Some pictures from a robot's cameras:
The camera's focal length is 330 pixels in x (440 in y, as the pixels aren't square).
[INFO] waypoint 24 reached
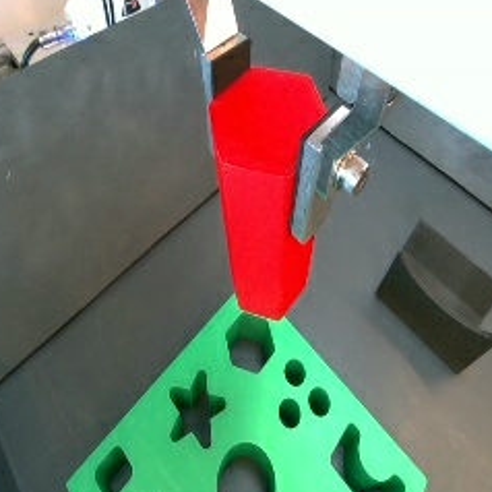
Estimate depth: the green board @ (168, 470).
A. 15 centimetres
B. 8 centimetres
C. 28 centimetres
C
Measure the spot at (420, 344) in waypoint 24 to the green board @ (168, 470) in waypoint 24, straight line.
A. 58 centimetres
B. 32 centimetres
B
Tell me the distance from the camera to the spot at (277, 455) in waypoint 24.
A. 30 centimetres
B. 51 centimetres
A
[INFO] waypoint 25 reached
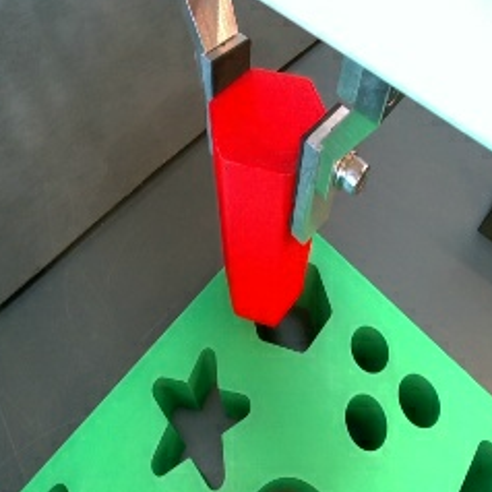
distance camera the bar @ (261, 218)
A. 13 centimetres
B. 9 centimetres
A
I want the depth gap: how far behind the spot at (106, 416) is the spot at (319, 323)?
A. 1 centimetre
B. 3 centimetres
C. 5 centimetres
C
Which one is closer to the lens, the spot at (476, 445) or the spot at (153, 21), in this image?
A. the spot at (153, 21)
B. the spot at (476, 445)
B
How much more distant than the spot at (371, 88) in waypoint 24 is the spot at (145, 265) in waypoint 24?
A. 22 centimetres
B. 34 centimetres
B
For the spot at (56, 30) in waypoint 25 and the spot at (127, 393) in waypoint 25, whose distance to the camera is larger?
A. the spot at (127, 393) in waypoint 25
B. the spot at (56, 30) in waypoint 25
B
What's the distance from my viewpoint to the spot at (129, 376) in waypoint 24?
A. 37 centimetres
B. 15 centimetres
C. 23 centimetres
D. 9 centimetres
A
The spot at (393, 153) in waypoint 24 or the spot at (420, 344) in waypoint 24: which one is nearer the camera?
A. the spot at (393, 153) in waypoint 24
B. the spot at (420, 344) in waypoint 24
B
